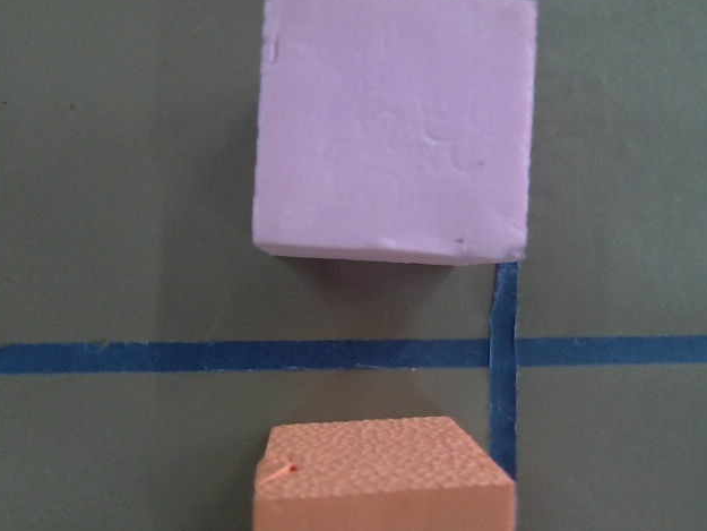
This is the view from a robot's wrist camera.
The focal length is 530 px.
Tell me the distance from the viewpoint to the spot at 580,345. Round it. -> About 18 centimetres.
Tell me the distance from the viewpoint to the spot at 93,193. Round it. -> About 17 centimetres.
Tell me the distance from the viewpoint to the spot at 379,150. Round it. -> About 12 centimetres.
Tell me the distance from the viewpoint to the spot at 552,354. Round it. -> About 18 centimetres.
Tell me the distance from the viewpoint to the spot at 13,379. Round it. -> About 17 centimetres.
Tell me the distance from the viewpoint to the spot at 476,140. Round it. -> About 12 centimetres.
